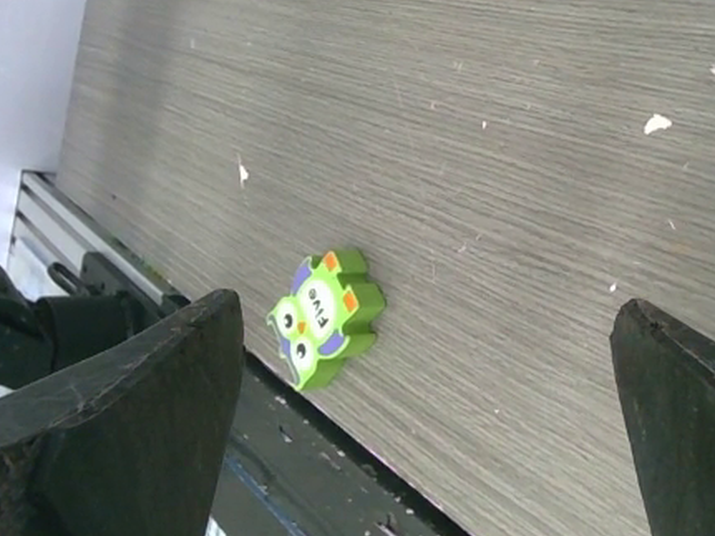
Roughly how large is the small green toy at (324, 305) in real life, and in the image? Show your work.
Physical span ≈ 5.6 cm
Opposite edges: (305, 259), (345, 357)
Span in pixels = √((345 - 305)² + (357 - 259)²) = 106 px
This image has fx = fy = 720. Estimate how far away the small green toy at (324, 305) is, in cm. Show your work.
Depth = focal length × physical span / span in pixels = 720 × 5.6 / 106 = 38.0 cm
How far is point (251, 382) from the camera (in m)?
0.434
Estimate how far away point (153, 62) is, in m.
0.550
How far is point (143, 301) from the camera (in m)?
0.523
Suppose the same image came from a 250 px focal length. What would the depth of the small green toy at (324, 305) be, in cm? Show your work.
Depth = focal length × physical span / span in pixels = 250 × 5.6 / 106 = 13.2 cm
